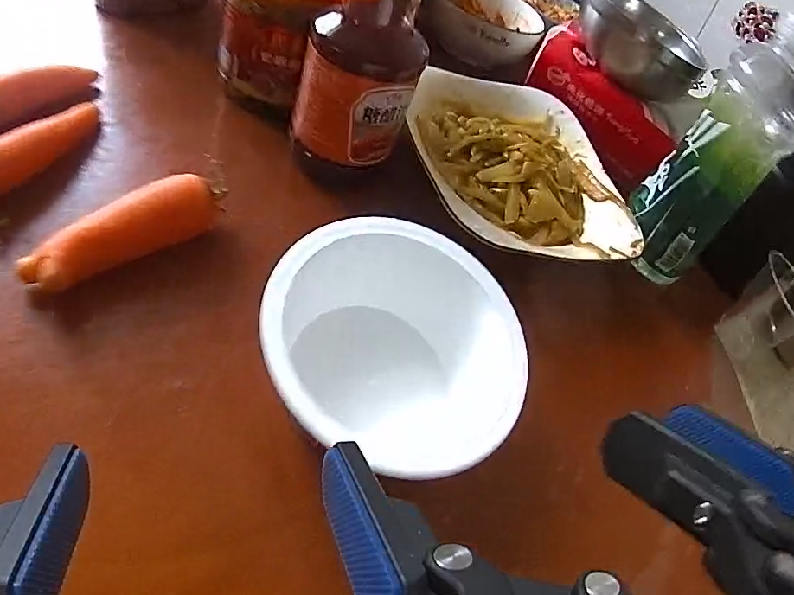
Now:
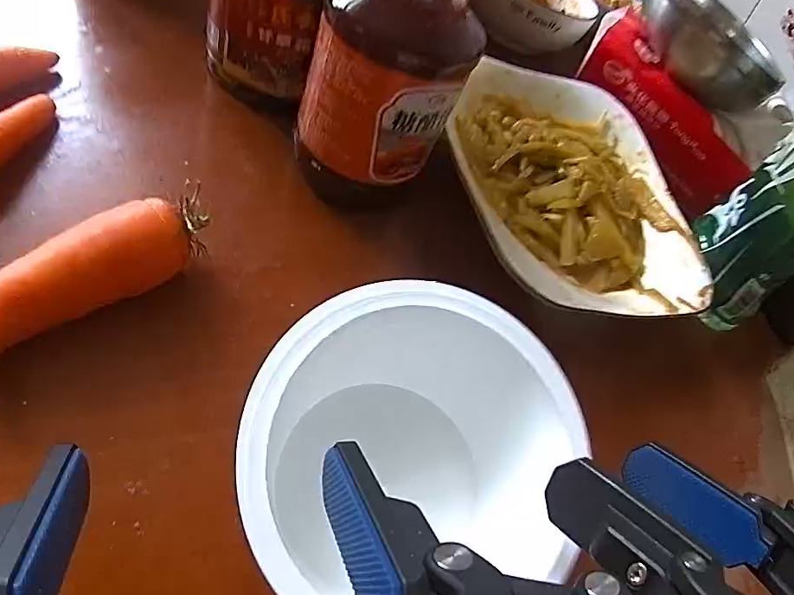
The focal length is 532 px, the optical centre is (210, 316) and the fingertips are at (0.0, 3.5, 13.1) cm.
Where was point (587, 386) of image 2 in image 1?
[531, 312]
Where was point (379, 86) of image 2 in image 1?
[351, 89]
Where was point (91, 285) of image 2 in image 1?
[145, 233]
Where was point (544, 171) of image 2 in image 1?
[492, 156]
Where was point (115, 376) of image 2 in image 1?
[161, 304]
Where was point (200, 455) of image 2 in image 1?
[226, 363]
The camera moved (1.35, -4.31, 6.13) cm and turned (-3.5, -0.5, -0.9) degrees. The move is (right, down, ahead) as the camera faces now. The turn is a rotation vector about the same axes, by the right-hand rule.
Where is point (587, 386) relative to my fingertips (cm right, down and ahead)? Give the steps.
Same point in image 1: (531, 312)
Lens distortion: too large to triangulate
Depth by eye ≈ 19.8 cm
Right of the camera ≈ 17.3 cm
Down from the camera ≈ 3.2 cm
Offset = (right, down, depth) - fingertips = (17.3, 3.2, 19.8) - (0.0, 3.5, 13.1) = (17.3, -0.3, 6.7) cm
Between the fingers? no
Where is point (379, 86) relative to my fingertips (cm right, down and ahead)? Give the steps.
Same point in image 1: (351, 89)
Lens distortion: too large to triangulate
Depth by eye ≈ 16.8 cm
Right of the camera ≈ 5.9 cm
Down from the camera ≈ -8.1 cm
Offset = (right, down, depth) - fingertips = (5.9, -8.1, 16.8) - (0.0, 3.5, 13.1) = (5.9, -11.6, 3.7) cm
Between the fingers? no
